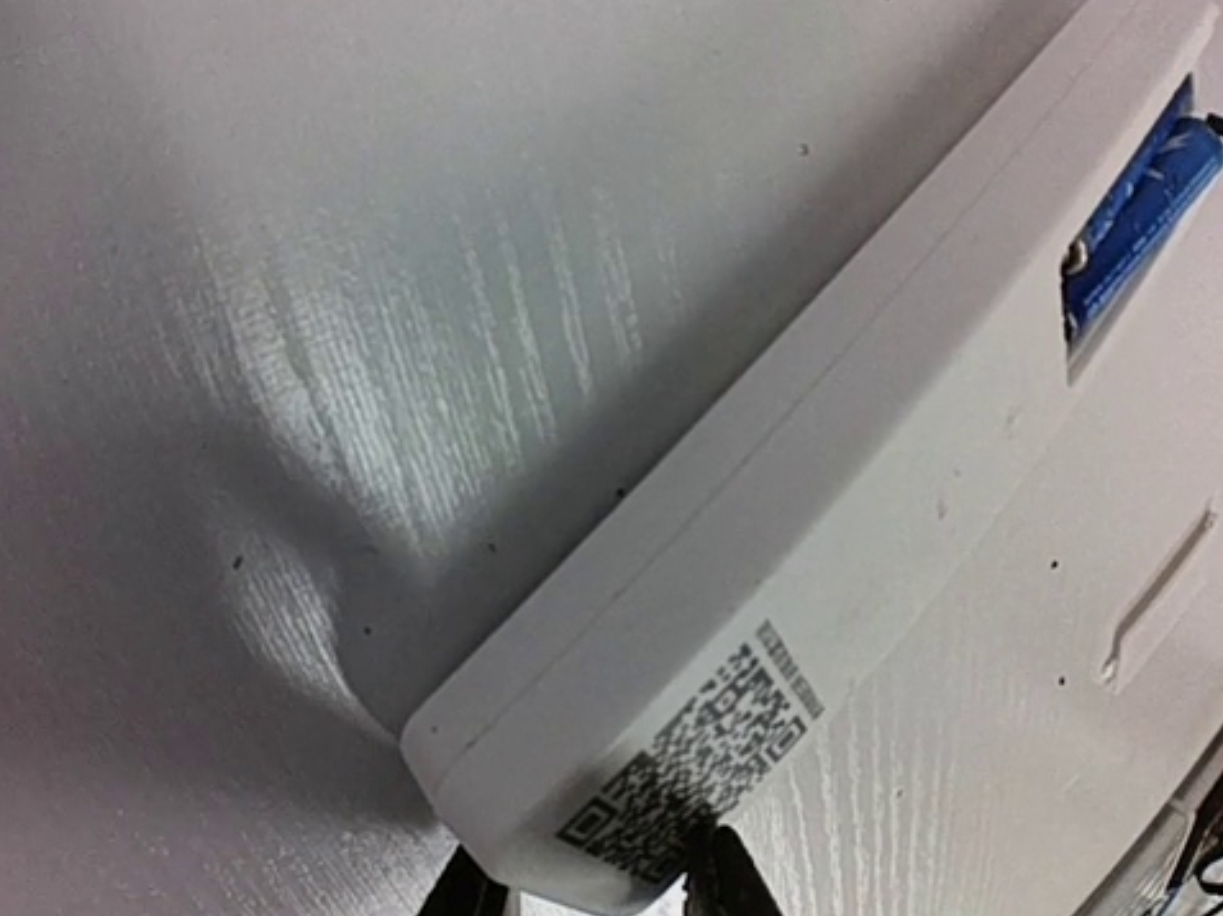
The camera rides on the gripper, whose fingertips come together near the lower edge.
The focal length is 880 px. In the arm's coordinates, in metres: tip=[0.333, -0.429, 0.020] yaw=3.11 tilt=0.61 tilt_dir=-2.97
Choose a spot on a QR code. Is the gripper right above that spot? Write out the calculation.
QR code: at (742, 719)
Where the gripper would land: (593, 873)
Gap right in the picture ~ 0.012 m
Gap up in the picture ~ 0.022 m
Picture right, in the arm's axes = (cos(yaw), sin(yaw)) = (cos(3.11), sin(3.11)) = (-1.000, 0.032)
Picture up, in the arm's axes = (-sin(yaw), cos(yaw)) = (-0.032, -1.000)
Move = gap right * picture right + gap up * picture up = 0.012 * (-1.000, 0.032) + 0.022 * (-0.032, -1.000) = (-0.013, -0.022) m
Goal = tip + move = (0.333, -0.429) + (-0.013, -0.022) = (0.320, -0.451) m
Length of the move = sqrt((-0.013)**2 + (-0.022)**2) = 0.026 m
Lined up (within 0.02 m)? 0.026 >= 0.02, so no
